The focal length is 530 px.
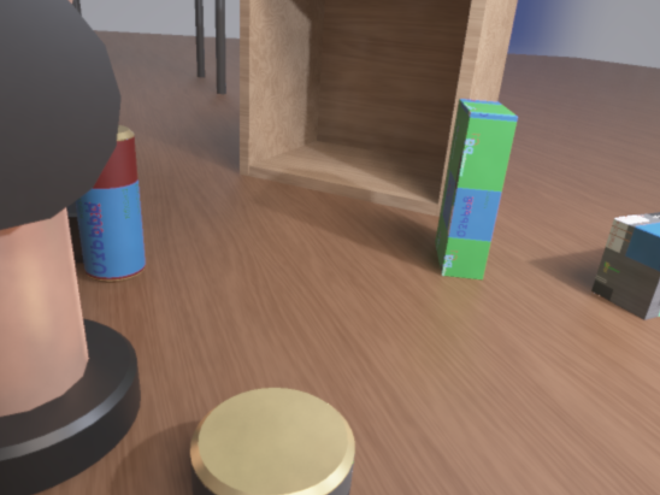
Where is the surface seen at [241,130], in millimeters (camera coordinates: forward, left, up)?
(804, 133, 175)

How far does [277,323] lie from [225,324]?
0.138ft

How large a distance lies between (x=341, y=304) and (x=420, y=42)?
56.7cm

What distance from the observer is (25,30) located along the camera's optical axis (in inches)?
8.30

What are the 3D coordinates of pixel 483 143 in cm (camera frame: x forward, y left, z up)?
(49.0, -14.0, 9.5)

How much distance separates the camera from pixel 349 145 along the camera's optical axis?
98.6 centimetres

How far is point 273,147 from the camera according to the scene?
2.870ft

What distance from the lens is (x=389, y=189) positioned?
75.5 centimetres

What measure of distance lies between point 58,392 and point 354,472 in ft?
0.558

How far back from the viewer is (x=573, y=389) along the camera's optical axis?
15.16 inches

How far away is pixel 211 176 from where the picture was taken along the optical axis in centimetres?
81.0

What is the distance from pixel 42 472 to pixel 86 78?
193 millimetres

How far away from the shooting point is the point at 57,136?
232mm

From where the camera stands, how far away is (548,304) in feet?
1.657

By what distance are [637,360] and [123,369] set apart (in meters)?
0.388

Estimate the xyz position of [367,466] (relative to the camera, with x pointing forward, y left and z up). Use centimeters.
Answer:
(30.4, -2.2, -12.7)

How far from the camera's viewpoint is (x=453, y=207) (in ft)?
1.704

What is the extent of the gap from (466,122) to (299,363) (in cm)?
27.3
